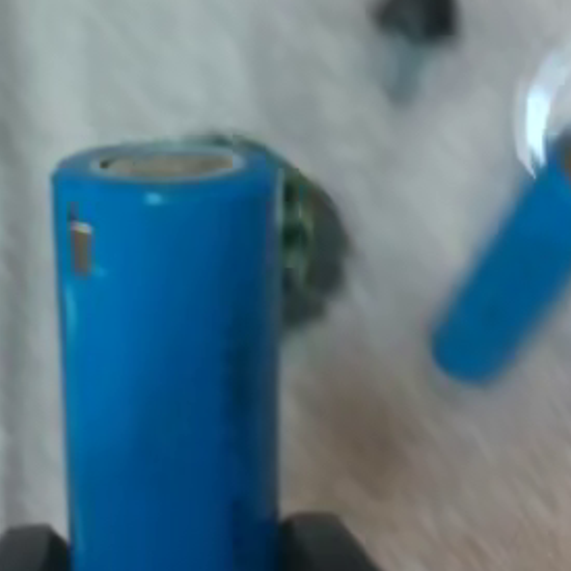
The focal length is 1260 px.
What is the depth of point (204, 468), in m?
0.083
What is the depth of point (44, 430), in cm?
30.5
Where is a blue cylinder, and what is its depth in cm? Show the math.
Location: (171, 389)
Endpoints: (65, 418), (275, 418)
Span in the image = 275 - 65 = 210 px
True span ~ 1.4 cm
Depth = focal length * true span / span in the image = 1260 * 1.4 / 210 = 8.4 cm
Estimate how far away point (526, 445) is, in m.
0.265
